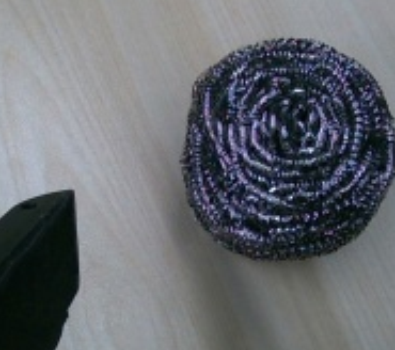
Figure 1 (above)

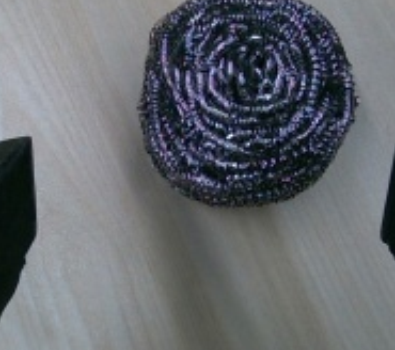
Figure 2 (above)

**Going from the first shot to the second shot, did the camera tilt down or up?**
Down

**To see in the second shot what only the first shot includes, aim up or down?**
Up

